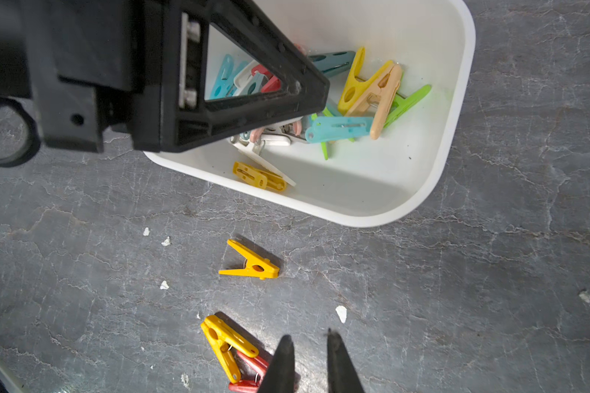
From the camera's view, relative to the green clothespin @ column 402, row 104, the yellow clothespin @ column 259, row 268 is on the left.
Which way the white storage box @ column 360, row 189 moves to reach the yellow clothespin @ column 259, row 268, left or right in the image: left.
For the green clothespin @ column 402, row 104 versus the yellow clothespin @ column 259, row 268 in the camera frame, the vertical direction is up.
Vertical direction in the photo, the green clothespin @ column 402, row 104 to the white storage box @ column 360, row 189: down.
